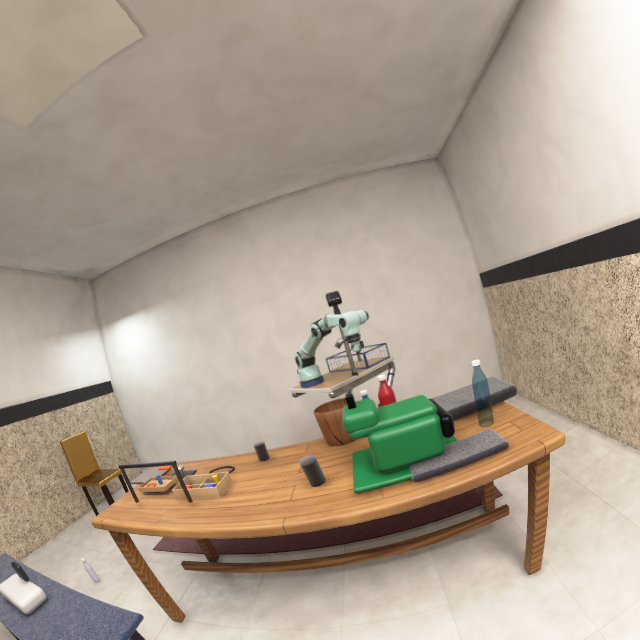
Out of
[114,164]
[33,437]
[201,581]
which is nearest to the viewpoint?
[201,581]

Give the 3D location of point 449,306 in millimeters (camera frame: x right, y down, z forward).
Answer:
(1493, -156, 3255)

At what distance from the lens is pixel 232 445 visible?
347.6cm

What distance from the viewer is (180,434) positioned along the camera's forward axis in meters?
3.54

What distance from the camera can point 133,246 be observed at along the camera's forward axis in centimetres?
328.9

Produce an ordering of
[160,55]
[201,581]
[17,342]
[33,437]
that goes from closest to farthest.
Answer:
[160,55] < [201,581] < [33,437] < [17,342]

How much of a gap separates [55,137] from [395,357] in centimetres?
372.0

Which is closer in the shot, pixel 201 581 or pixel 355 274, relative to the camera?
pixel 201 581

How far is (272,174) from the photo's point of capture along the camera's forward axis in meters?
2.84

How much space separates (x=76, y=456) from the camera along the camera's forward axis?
221.9 centimetres

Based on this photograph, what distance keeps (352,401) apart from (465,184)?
2.96 m

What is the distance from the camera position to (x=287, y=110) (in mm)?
1901

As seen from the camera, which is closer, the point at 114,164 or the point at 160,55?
the point at 160,55

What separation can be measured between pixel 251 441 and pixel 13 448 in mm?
2835

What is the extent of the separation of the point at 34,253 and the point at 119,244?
3.664 feet

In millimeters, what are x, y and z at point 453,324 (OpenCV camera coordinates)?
(1543, 52, 3251)

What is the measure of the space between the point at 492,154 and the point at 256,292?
289.3 cm

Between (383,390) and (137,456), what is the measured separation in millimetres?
4189

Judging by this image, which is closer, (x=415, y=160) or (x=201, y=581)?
(x=201, y=581)

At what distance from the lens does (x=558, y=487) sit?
122.9 centimetres

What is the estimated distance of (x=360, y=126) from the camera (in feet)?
7.68

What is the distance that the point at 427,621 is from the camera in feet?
2.53

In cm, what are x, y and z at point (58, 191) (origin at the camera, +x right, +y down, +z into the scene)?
(-214.2, -105.3, 164.6)
